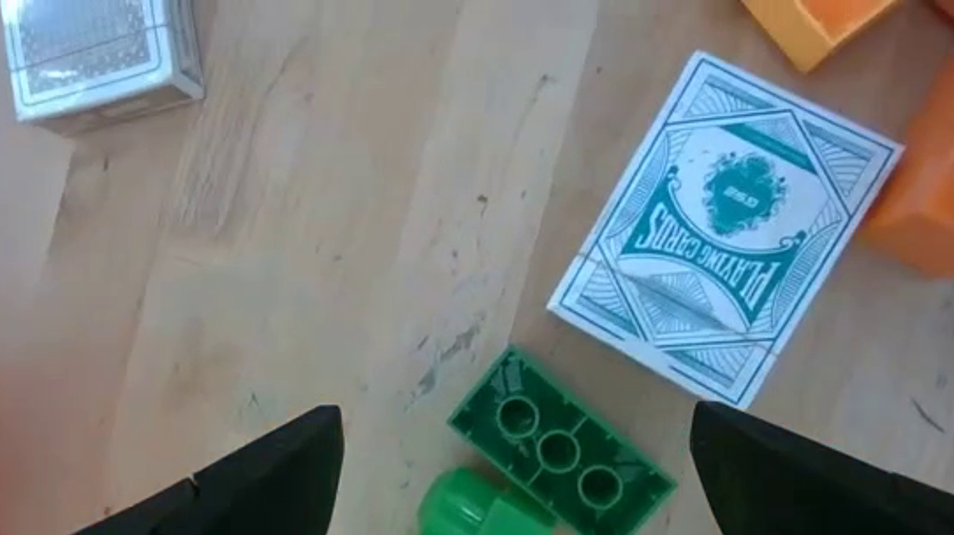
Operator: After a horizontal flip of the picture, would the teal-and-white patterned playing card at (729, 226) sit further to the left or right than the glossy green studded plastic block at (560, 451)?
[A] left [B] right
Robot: A
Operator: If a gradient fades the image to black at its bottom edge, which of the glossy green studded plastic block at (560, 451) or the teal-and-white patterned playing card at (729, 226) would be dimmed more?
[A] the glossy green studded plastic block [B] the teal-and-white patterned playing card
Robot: A
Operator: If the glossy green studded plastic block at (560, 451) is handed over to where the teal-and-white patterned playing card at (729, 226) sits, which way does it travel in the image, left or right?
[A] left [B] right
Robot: B
